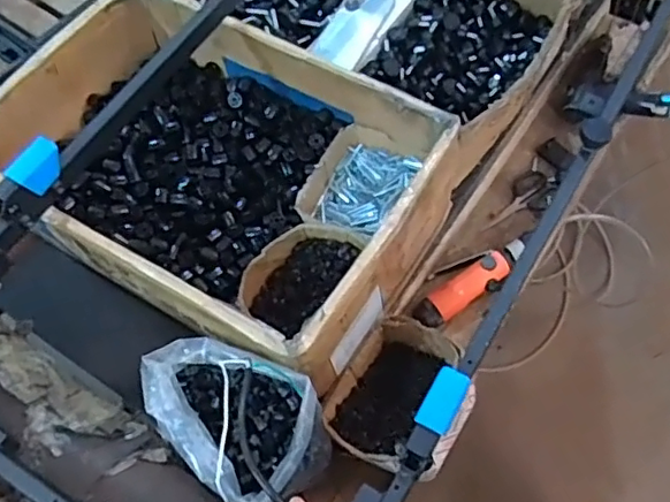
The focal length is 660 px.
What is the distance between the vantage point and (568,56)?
1059 millimetres

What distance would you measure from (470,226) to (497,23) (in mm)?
325

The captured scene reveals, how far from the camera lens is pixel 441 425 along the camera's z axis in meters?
0.54

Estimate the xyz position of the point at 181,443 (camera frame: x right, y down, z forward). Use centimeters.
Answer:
(-14.7, 18.5, 64.4)

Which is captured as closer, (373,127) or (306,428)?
(306,428)

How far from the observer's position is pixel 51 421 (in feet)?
2.08

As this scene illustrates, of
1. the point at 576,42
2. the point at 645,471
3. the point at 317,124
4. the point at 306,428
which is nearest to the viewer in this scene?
the point at 306,428

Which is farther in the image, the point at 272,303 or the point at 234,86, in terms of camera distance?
the point at 234,86

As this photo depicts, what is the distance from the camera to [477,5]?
103.1cm

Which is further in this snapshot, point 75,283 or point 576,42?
point 576,42

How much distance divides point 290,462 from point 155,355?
0.570 feet

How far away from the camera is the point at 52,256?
950 millimetres

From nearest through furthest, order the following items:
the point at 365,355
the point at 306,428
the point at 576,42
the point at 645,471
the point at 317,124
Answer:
the point at 306,428
the point at 365,355
the point at 317,124
the point at 576,42
the point at 645,471

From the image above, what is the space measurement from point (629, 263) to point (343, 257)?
100.5cm

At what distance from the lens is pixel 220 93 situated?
3.187 ft

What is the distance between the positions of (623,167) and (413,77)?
1.05 metres

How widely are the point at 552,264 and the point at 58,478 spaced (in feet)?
4.02

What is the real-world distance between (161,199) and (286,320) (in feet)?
0.81

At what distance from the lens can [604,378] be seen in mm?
1583

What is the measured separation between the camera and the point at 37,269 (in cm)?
94.6

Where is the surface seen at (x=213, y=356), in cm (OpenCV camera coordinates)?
(-12.3, 10.8, 68.4)

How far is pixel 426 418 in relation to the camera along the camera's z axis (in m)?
0.54

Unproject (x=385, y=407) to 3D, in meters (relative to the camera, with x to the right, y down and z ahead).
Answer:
(0.061, 0.189, 0.795)
